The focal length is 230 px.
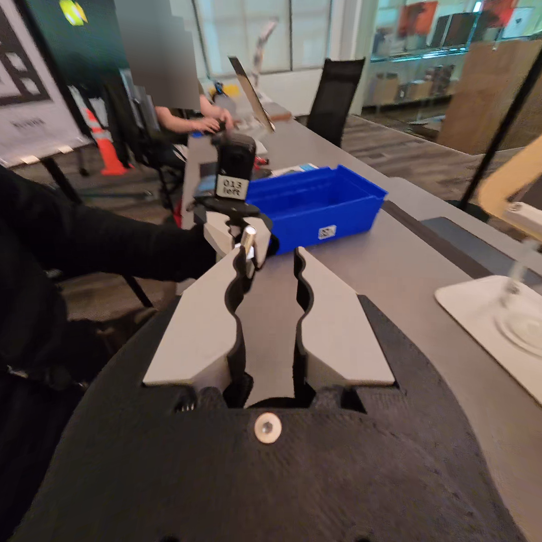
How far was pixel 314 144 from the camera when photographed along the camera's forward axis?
1.205m

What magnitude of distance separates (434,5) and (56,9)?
5200mm

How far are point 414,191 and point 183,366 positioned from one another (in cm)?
85.9

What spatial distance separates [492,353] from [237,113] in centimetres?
208.2

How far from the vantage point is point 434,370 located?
66 millimetres

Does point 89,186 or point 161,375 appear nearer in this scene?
point 161,375

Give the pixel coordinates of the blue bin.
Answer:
[316, 205]

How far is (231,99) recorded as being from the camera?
5.797ft

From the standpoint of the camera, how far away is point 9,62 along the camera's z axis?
0.446m

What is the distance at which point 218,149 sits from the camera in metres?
0.271

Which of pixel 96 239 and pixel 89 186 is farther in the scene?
pixel 89 186

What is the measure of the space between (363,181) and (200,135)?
1.365 meters

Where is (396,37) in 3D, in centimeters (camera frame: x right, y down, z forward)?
(214.3, -399.9, 389.2)

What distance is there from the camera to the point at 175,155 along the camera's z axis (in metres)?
1.908

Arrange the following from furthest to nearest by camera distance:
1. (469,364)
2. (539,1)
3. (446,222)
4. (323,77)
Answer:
(539,1) > (323,77) > (446,222) > (469,364)

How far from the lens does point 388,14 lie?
3.764 m

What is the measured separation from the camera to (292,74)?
13.949 ft

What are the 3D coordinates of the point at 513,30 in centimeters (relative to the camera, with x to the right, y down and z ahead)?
(376.0, -372.0, 351.9)
